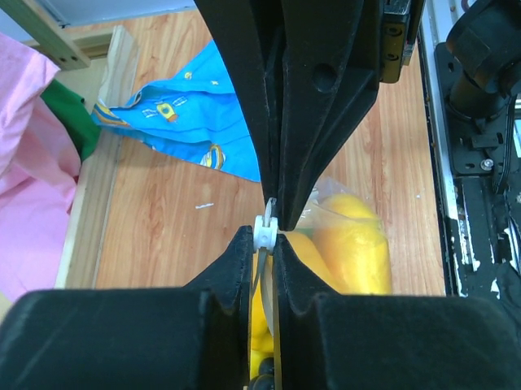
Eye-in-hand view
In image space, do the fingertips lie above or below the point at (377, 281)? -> Above
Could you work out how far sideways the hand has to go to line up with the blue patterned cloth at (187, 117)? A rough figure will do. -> Left: 0.12m
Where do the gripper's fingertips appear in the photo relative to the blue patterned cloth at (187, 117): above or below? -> Below
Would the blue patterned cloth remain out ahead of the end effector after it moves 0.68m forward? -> No
